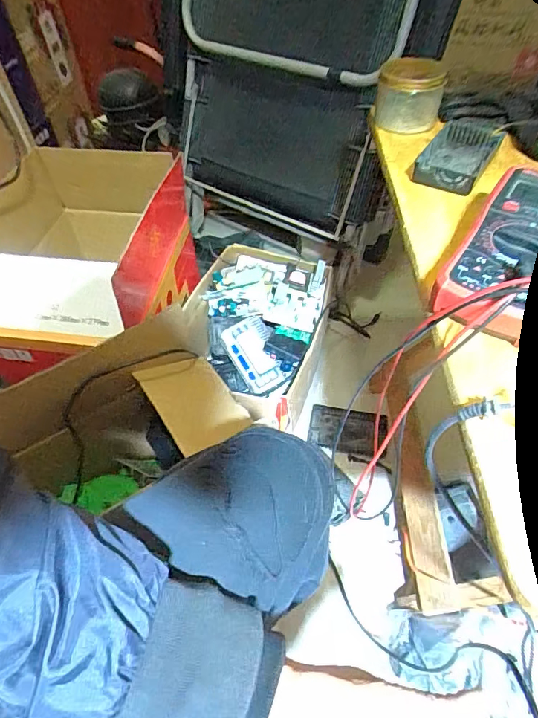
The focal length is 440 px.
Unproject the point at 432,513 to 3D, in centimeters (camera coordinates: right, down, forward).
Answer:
(25.8, 24.4, 69.8)

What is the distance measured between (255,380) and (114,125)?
0.951m

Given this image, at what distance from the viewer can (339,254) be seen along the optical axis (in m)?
1.058

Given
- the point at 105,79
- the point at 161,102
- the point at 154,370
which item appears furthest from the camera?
the point at 105,79

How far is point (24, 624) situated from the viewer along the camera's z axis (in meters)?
0.245

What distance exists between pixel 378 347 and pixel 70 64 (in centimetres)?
120.8

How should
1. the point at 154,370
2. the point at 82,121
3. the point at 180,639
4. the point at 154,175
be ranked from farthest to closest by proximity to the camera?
the point at 82,121, the point at 154,175, the point at 154,370, the point at 180,639

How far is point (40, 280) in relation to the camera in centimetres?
74.6

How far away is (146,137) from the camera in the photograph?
1243 mm

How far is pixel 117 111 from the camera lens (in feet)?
4.153

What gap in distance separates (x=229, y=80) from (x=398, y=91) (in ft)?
1.714

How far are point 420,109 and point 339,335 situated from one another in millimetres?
580

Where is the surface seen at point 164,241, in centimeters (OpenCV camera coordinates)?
(-18.0, -20.3, 76.3)

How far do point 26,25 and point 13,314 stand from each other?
93.9 centimetres

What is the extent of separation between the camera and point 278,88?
887 millimetres

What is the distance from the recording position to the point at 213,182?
3.488 feet

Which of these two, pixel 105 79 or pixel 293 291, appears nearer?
pixel 293 291

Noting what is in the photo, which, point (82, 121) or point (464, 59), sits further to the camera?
point (82, 121)

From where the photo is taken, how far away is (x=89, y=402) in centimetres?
61.1

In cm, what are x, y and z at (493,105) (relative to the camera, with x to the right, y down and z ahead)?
(29.2, -33.0, 57.6)

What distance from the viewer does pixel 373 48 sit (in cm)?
97.0

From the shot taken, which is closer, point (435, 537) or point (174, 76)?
point (435, 537)

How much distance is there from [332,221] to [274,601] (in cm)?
81.3
